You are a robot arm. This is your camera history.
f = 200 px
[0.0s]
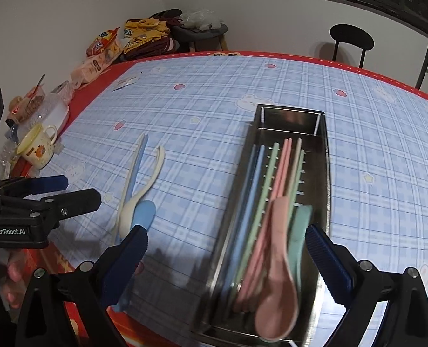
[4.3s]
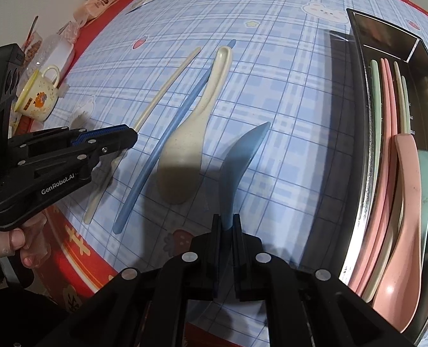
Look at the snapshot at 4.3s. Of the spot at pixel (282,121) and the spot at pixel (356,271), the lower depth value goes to the spot at pixel (356,271).
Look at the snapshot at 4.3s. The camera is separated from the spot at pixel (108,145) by 14 centimeters.
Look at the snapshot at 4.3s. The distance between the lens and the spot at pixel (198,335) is 11 centimeters.
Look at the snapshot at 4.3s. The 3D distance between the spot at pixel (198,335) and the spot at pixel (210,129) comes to 17 centimeters.
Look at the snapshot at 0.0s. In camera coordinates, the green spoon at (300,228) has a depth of 17 centimeters.
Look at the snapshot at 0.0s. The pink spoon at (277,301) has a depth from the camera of 13 centimeters.
